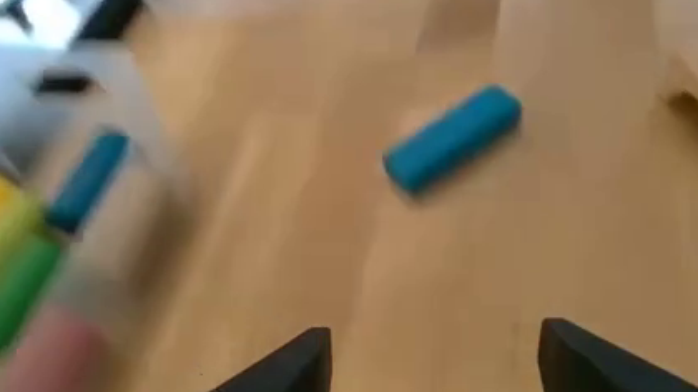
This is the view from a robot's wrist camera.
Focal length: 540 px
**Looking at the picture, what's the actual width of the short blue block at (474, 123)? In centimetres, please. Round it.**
3cm

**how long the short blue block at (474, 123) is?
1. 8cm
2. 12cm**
1.

